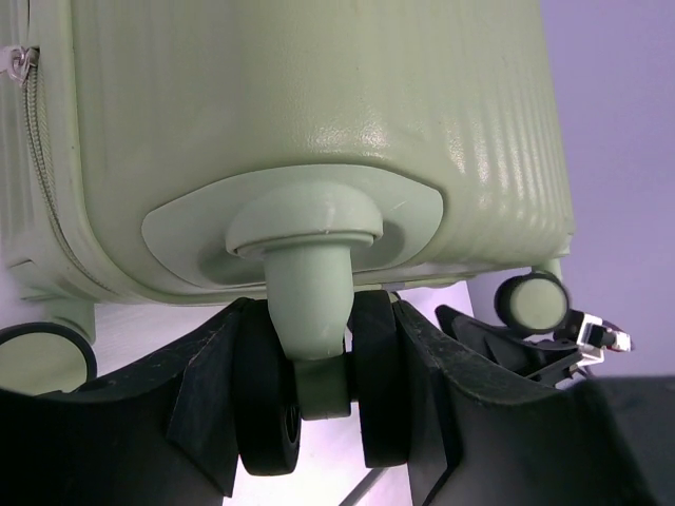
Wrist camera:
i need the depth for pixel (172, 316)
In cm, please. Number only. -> 34.1
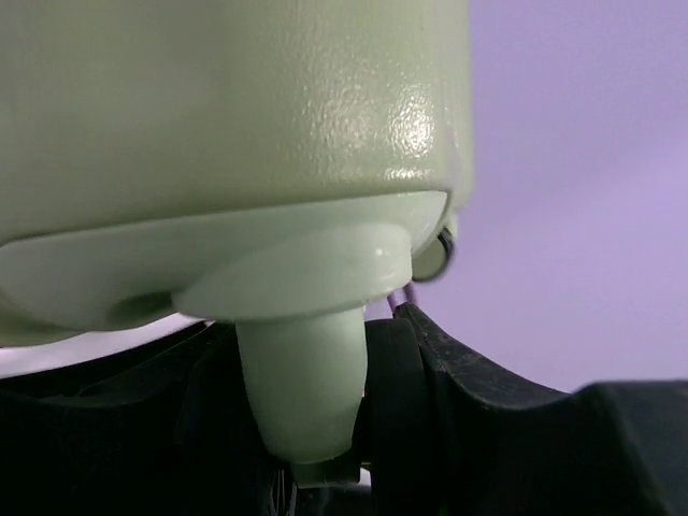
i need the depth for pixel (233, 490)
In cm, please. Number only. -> 7.6
